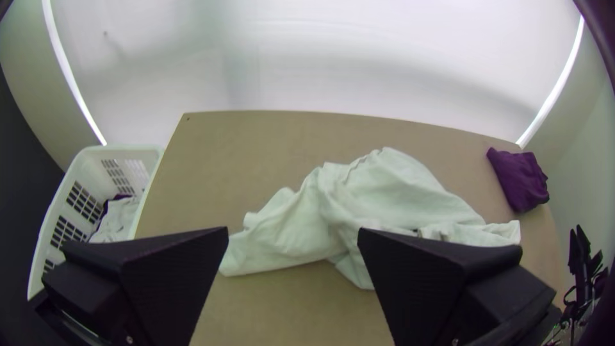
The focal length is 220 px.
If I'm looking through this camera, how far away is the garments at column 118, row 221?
53.4 centimeters.
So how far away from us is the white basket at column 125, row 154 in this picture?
46.6 centimeters.
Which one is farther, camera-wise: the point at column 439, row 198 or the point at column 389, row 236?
The point at column 439, row 198.
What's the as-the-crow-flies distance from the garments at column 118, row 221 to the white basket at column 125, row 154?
23.7 centimeters.
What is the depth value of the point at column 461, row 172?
42.9 centimeters.
